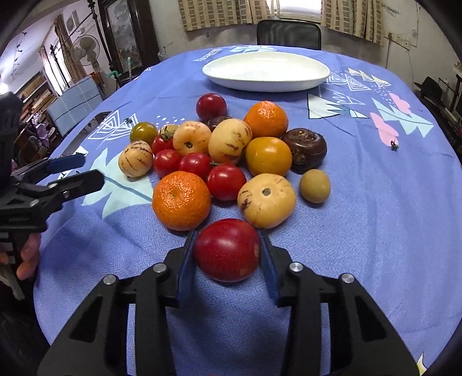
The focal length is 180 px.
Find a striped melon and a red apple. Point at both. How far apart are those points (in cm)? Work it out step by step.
Striped melon: at (267, 200), depth ~ 11.5 cm
Red apple: at (227, 249), depth ~ 9.0 cm
Gap across the image ~ 3.6 cm
Depth gap = 11.5 - 9.0 = 2.5 cm
Distance = sqrt(gap across the image**2 + depth gap**2) = sqrt(3.6**2 + 2.5**2) = 4.4 cm
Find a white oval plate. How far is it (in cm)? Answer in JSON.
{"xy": [266, 72], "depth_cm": 31.6}
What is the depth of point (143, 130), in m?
0.19
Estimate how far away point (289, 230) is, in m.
0.13
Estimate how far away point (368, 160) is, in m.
0.15
